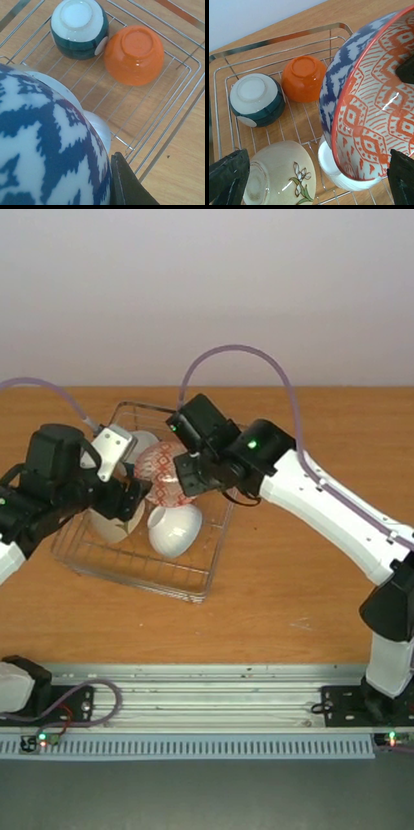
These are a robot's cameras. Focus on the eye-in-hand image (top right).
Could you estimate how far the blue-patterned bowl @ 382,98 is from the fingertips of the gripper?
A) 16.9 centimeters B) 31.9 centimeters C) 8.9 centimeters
C

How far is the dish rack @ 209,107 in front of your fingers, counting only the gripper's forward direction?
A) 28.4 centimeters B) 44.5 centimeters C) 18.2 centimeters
C

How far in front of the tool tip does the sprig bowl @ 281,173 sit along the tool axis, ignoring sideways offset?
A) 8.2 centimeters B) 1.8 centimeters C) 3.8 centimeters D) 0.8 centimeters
A

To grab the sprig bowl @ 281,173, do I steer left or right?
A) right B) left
B

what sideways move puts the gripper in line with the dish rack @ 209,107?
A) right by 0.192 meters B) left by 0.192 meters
B

